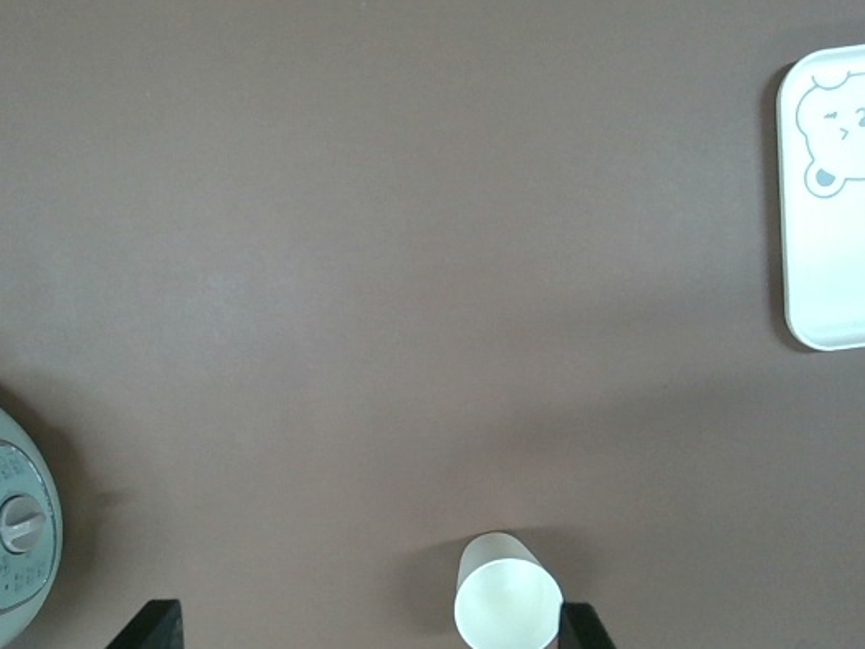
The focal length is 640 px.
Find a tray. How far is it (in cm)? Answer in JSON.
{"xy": [854, 104], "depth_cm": 47.4}
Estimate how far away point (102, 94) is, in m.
0.484
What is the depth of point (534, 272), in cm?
49.8
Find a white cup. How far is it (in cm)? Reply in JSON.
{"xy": [506, 610], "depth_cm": 45.1}
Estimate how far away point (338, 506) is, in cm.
52.7
